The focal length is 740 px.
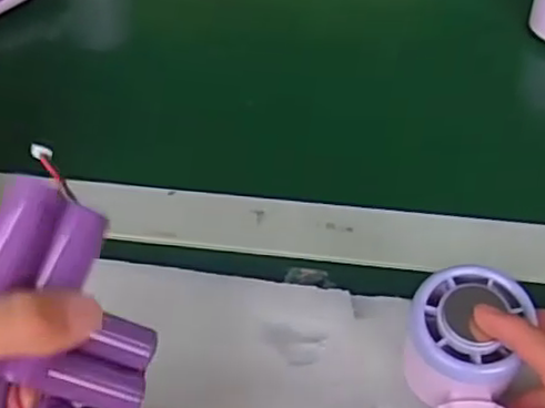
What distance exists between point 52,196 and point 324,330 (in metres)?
0.172

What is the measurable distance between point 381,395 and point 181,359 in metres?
0.104

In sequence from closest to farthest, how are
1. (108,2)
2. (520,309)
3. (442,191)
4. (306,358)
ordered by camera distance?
(520,309), (306,358), (442,191), (108,2)

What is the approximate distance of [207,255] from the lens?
1.426 ft

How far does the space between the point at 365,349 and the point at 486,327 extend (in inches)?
3.18

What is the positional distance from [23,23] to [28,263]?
1.323 feet

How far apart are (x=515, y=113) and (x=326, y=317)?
9.43 inches

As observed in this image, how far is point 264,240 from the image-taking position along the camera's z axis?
1.440 feet

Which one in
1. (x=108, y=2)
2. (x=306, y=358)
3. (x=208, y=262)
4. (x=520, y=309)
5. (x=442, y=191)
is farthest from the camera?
(x=108, y=2)

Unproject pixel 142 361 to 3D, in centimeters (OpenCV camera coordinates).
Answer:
(-5.2, 6.3, 29.4)

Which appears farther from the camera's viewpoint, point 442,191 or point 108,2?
point 108,2

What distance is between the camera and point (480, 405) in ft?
1.050

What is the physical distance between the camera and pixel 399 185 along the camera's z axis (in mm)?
581

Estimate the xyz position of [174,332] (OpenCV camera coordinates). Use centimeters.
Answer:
(-5.2, 6.8, 39.2)

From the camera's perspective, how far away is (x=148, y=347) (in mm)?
298

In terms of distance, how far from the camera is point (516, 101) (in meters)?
0.534

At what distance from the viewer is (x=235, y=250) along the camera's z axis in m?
0.437

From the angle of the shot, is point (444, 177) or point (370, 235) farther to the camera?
point (444, 177)

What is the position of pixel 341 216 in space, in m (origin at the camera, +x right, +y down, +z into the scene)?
(0.041, 0.008, 0.443)

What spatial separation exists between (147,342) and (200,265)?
0.427 ft

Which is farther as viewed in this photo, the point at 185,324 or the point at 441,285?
the point at 185,324

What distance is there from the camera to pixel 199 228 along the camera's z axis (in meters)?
0.443

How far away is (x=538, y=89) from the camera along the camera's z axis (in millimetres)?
531
